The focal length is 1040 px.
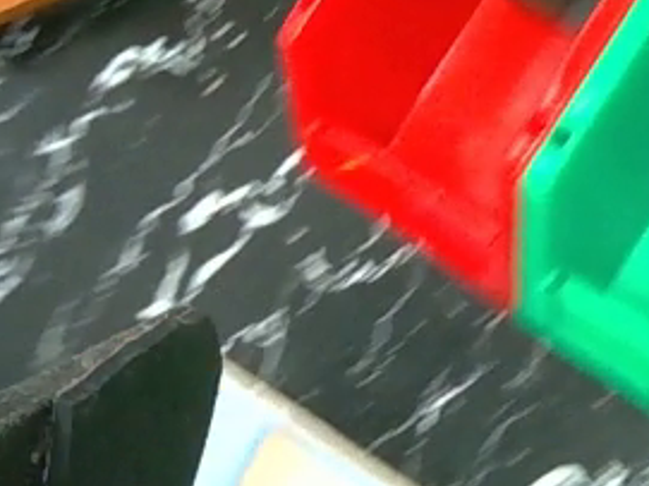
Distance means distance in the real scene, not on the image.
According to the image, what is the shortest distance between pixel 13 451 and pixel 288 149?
15.04 inches

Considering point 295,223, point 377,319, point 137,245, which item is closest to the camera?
point 377,319

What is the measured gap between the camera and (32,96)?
59.1 cm

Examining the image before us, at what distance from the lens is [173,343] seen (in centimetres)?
14.0

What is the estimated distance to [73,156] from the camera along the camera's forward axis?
560mm

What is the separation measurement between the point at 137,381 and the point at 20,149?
0.480m

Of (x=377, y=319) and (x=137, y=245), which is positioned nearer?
(x=377, y=319)

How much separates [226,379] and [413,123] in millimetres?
133

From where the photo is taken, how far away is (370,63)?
0.415m

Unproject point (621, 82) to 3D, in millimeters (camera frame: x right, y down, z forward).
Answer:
(92, -50, 310)

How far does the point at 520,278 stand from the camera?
13.38 inches

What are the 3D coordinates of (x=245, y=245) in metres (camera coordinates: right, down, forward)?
(-0.032, 0.001, 0.478)

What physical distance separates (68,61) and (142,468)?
0.483 meters

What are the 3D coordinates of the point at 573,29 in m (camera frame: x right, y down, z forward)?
(0.099, -0.085, 0.400)

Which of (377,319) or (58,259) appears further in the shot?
(58,259)

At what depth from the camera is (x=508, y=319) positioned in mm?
393

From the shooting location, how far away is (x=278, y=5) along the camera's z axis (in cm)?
50.6

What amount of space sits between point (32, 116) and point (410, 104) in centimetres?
23.8

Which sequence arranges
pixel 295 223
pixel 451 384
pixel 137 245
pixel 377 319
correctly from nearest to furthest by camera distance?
pixel 451 384 < pixel 377 319 < pixel 295 223 < pixel 137 245

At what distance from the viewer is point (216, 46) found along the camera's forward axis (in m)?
0.522

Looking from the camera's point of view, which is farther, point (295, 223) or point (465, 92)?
point (295, 223)

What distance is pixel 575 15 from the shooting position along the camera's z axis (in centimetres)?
40.0

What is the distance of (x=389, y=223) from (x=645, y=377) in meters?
0.123
